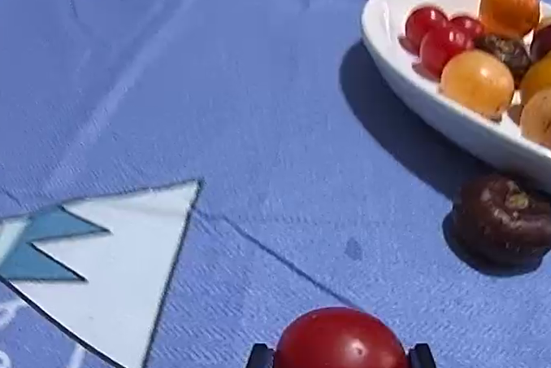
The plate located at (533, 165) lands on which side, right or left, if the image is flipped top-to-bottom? right
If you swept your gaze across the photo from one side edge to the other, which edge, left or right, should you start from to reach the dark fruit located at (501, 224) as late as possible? left
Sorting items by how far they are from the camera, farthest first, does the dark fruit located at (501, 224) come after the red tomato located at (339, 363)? no
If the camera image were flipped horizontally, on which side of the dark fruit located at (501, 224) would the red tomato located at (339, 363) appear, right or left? right
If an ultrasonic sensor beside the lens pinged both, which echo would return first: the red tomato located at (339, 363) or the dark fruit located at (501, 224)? the red tomato
